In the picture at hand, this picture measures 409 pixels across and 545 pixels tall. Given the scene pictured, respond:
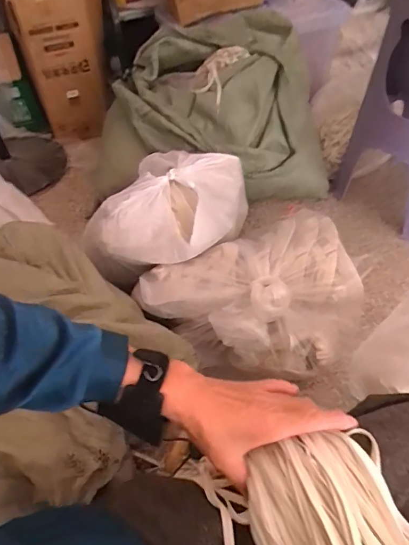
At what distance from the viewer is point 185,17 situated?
1.338 metres

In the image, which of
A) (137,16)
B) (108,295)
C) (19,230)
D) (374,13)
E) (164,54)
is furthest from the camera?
(374,13)

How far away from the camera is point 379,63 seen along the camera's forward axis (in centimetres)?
107.1

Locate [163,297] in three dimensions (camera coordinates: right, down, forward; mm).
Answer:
(-79, 52, 825)

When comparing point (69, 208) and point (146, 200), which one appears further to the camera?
point (69, 208)

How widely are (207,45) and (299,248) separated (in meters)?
0.631

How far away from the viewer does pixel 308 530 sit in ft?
1.111

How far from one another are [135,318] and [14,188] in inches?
34.18

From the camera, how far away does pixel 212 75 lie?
1161 millimetres

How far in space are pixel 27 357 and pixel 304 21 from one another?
4.572 ft

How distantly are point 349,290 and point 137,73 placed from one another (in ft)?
2.692

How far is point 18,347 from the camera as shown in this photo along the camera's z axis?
33.1 centimetres

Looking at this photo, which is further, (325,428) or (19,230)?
(19,230)

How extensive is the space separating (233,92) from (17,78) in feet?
2.699

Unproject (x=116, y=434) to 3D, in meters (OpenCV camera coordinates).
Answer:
(-0.151, 0.279, 0.711)

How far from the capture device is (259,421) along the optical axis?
1.191 feet

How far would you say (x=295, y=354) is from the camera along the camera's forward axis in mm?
824

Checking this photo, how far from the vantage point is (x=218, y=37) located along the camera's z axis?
1167 mm

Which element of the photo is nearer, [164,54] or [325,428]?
[325,428]

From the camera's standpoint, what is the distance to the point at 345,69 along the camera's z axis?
63.94 inches

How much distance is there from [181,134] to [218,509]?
0.979m

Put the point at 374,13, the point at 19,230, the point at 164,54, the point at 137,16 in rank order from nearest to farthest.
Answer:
the point at 19,230, the point at 164,54, the point at 137,16, the point at 374,13

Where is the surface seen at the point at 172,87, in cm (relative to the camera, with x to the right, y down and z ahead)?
(-8.1, -47.9, 115.0)
